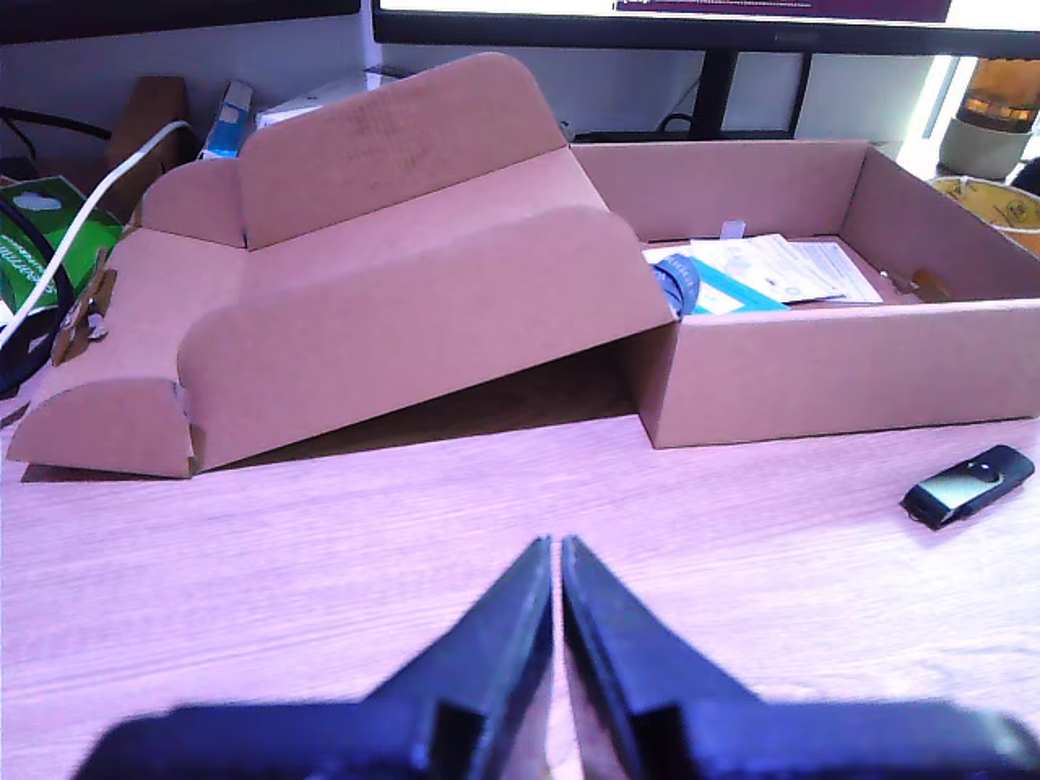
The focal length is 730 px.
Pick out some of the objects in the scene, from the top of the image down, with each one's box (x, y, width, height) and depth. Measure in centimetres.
open cardboard box: [8, 55, 665, 421], 38.8 cm
blue white small box: [200, 81, 54, 78], 46.4 cm
open cardboard box: [574, 141, 466, 306], 31.3 cm
yellow cup: [931, 177, 109, 80], 48.3 cm
green box: [0, 177, 124, 135], 42.2 cm
white paper: [691, 236, 149, 68], 46.8 cm
white paper: [791, 242, 91, 62], 48.4 cm
black usb flash drive: [902, 445, 133, 85], 30.3 cm

